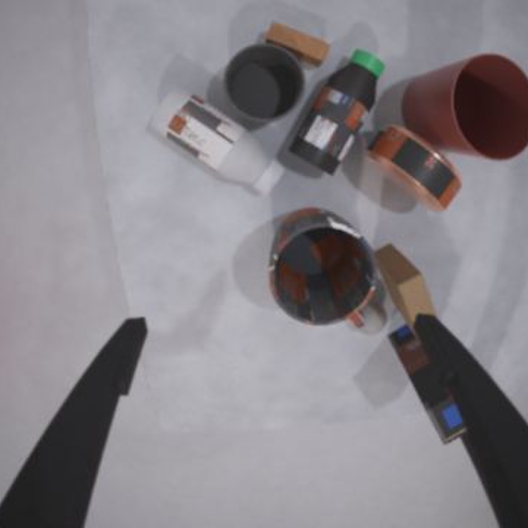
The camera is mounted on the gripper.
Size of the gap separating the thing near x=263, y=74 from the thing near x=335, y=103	0.012 meters
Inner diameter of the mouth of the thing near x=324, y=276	0.076 meters
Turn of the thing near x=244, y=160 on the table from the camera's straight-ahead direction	56 degrees
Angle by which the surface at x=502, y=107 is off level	90 degrees
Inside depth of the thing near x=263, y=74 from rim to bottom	0.049 meters
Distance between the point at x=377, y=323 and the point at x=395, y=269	0.069 meters
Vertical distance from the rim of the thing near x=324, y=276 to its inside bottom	0.088 meters
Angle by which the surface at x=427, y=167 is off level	9 degrees
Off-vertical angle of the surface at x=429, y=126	1 degree
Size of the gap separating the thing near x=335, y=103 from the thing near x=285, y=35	0.012 meters
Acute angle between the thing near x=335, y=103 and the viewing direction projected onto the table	27 degrees
